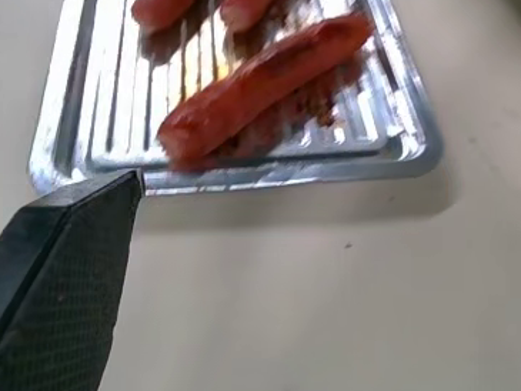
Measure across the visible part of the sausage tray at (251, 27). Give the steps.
Physical size ≈ 14.8 cm
Opposite edges: (59, 25), (400, 30)
Size in the image = √((400 - 59)² + (30 - 25)²) = 341 px
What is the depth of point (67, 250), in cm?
7.1
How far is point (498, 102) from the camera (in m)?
0.25
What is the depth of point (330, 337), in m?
0.17
